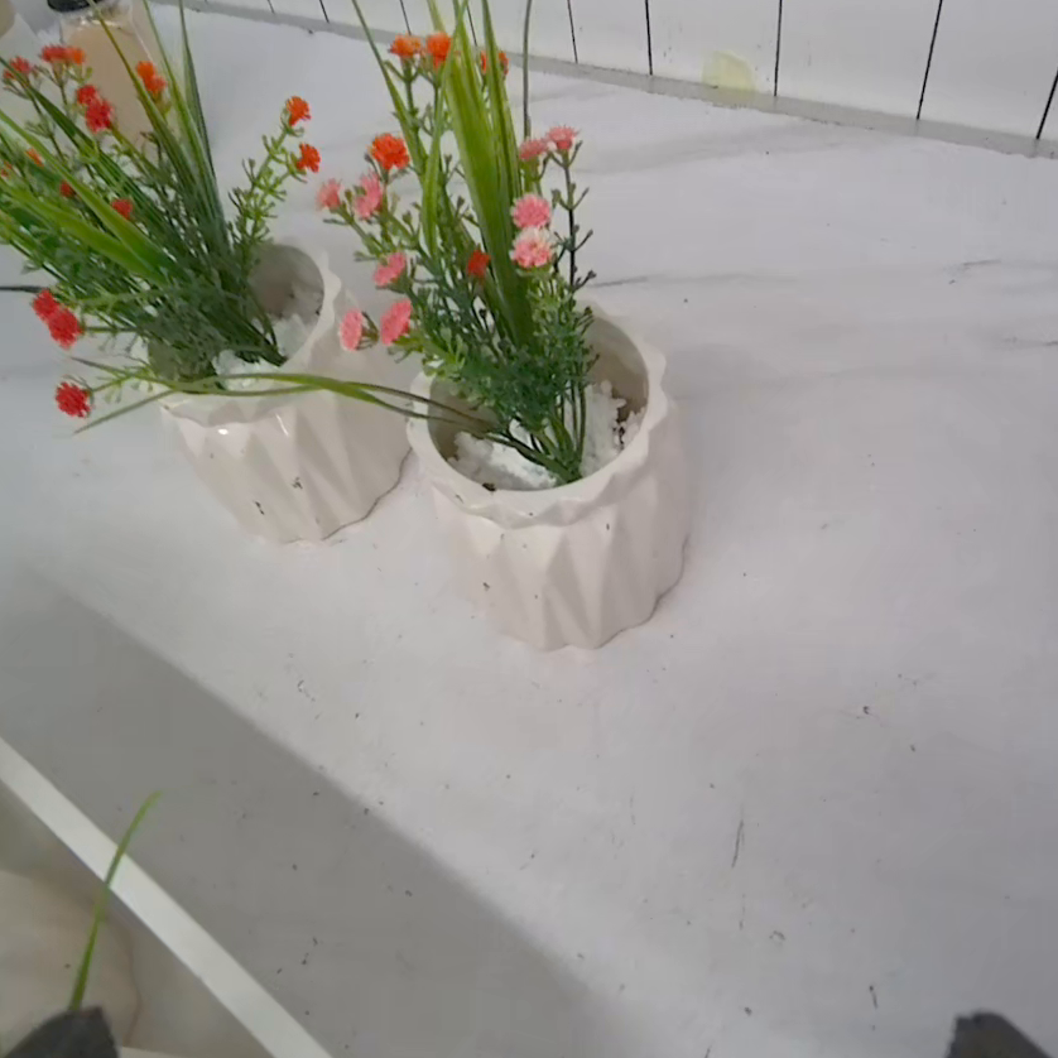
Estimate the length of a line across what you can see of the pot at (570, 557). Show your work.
True size ≈ 8.0 cm
Edges: (444, 531), (684, 448)
Size in pixels = √((684 − 444)² + (531 − 448)²) = 254 px
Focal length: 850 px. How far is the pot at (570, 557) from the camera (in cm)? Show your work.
Depth = focal length × true size / size in pixels = 850 × 8.0 / 254 = 26.8 cm
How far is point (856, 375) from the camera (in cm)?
35.0
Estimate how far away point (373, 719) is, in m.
0.314
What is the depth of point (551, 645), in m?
0.310
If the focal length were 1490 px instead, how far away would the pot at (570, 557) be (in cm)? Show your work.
Depth = focal length × true size / size in pixels = 1490 × 8.0 / 254 = 46.9 cm
